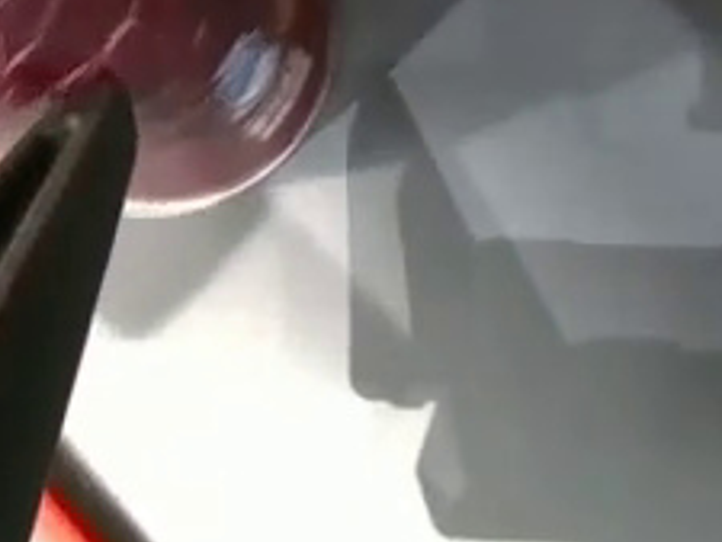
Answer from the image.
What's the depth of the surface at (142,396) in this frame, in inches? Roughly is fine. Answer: 9 inches
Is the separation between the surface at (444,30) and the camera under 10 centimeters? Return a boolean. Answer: false
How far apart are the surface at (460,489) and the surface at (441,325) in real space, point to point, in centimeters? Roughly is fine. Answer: 3 centimeters
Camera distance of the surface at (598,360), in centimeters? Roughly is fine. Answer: 21 centimeters
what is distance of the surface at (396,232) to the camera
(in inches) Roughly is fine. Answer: 8 inches
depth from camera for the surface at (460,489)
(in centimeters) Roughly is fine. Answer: 21 centimeters
